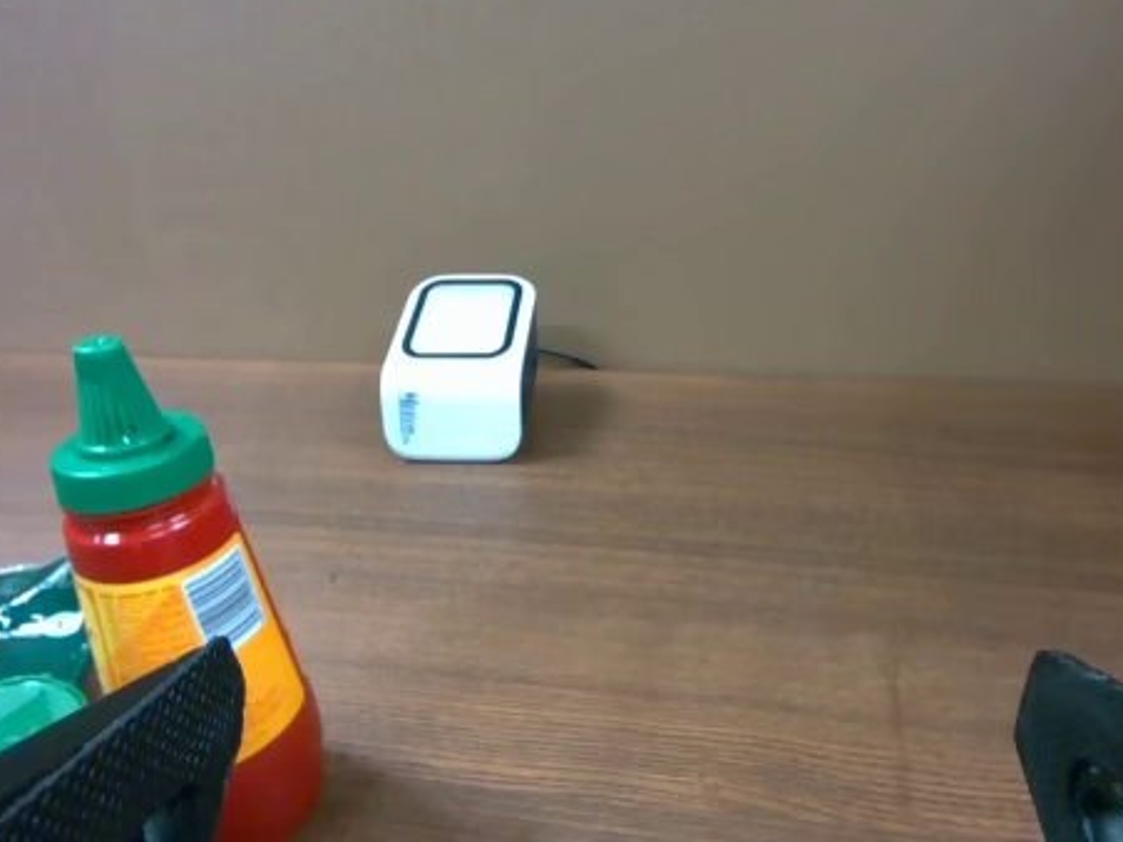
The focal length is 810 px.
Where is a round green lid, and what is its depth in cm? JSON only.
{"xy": [137, 453], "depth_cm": 22.1}
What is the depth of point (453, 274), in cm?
62.8
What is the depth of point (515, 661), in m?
0.357
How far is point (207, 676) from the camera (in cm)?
8.8
